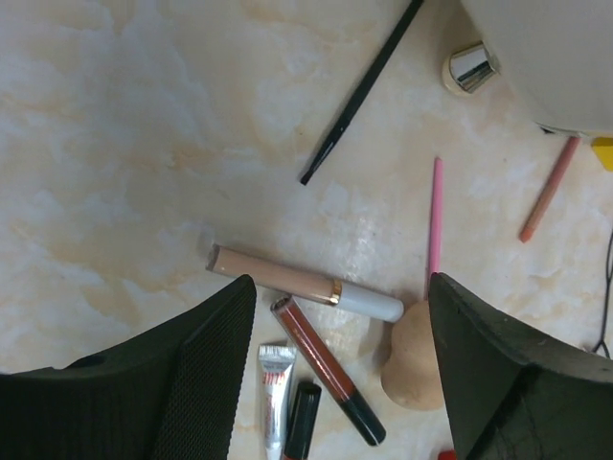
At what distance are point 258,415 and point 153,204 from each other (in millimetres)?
122

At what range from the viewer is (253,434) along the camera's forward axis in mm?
222

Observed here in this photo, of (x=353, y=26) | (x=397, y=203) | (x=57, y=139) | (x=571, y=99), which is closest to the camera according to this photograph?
(x=571, y=99)

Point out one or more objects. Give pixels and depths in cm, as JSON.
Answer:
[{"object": "peach sponge", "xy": [413, 359], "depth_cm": 20.8}, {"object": "brown gloss tube", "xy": [327, 368], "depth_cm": 21.4}, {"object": "white cap", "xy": [371, 303], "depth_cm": 21.4}, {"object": "pink pencil", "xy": [434, 220], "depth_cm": 22.8}, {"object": "black pencil", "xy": [360, 91], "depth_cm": 20.3}]

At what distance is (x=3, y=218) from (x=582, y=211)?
0.316 metres

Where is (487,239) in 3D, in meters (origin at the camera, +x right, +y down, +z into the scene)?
(0.109, 0.005, 0.241)

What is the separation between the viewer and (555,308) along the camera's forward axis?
0.874 feet

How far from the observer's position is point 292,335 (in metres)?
0.210

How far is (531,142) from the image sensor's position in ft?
0.781

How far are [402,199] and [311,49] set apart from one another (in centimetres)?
8.9

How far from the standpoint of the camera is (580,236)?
26.2cm

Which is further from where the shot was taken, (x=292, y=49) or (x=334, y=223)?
(x=334, y=223)

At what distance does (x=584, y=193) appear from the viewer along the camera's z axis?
10.10 inches

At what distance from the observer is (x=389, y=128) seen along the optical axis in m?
0.213

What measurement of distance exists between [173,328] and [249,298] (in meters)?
0.043

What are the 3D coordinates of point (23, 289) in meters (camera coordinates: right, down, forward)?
(-0.118, 0.025, 0.182)

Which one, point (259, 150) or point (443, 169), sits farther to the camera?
point (443, 169)

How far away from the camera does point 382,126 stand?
211mm
